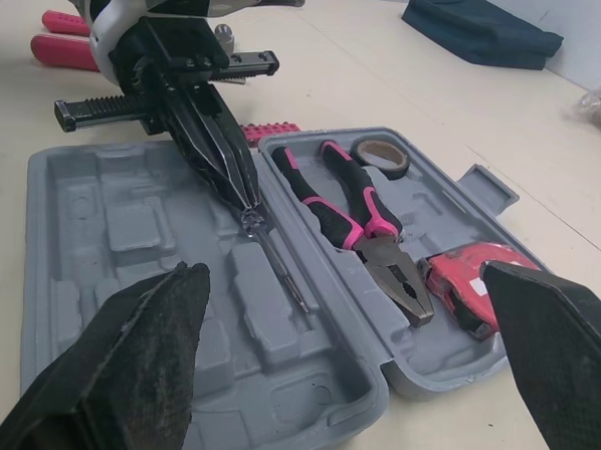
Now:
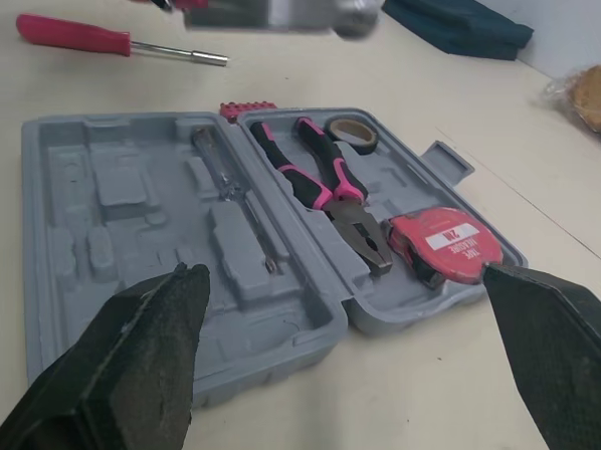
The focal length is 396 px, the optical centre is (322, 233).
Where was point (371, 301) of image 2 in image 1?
[412, 361]
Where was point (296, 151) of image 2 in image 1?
[322, 178]
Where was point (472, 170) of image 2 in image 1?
[517, 198]
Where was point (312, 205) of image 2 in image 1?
[341, 244]
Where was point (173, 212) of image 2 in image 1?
[189, 255]
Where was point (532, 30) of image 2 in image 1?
[561, 38]
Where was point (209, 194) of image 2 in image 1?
[229, 231]
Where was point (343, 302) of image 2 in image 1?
[381, 367]
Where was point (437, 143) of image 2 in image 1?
[476, 167]
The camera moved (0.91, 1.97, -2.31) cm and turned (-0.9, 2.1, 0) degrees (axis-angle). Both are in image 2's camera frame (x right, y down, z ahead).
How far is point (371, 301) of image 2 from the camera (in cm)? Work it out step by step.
Same point in image 1: (412, 361)
Lens distortion: small
Without the rotation = (412, 361) rotated by (0.9, -2.1, 0) degrees = (396, 353)
Disparity in y = 353 - 301 = 52 px
Pixels from centre = 353 - 233 = 120 px
Depth = (focal length * move down - pixels from centre * move ahead) / disparity = (396 * 1.97 - 120 * (-2.31)) / 52 = (780.12 - (-277.2)) / 52 = 1057.32 / 52 = 20.3 cm
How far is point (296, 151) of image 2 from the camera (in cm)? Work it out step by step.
Same point in image 1: (322, 178)
Lens distortion: small
Without the rotation = (322, 178) rotated by (0.9, -2.1, 0) degrees = (307, 172)
Disparity in y = 172 - 151 = 21 px
Pixels from centre = 172 - 233 = -61 px
Depth = (focal length * move down - pixels from centre * move ahead) / disparity = (396 * 1.97 - (-61) * (-2.31)) / 21 = (780.12 - 140.91) / 21 = 639.21 / 21 = 30.4 cm
